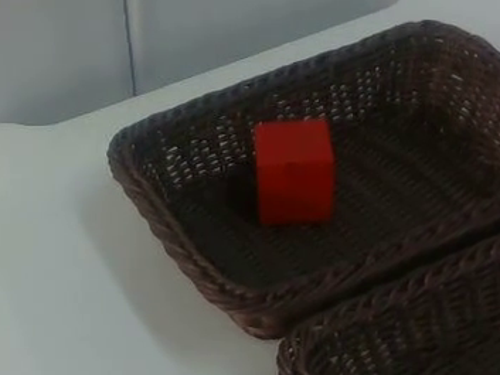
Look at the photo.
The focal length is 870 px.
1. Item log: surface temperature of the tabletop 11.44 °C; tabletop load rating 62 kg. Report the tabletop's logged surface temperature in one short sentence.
The tabletop's logged surface temperature is 11.44 °C.
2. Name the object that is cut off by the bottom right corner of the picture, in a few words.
A dark brown woven basket
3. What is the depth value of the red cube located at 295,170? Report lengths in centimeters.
55.7
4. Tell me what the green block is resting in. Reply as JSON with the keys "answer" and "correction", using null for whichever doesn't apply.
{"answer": null, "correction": "There is no green block in view; the only block is red."}
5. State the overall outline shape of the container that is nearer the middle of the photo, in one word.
Rectangular
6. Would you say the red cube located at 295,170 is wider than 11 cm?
Nope.
